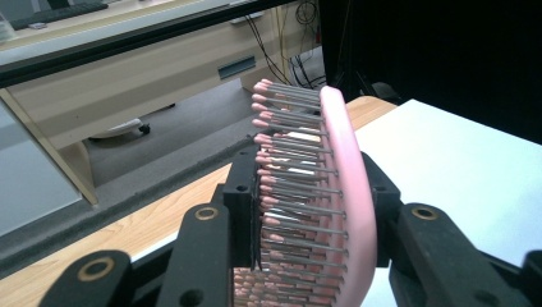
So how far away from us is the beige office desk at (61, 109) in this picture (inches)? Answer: 43.5 inches.
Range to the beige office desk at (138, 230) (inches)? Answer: 14.6 inches.
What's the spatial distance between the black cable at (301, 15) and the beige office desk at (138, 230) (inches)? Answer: 57.3 inches or so.
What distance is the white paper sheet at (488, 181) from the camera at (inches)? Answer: It's 12.8 inches away.
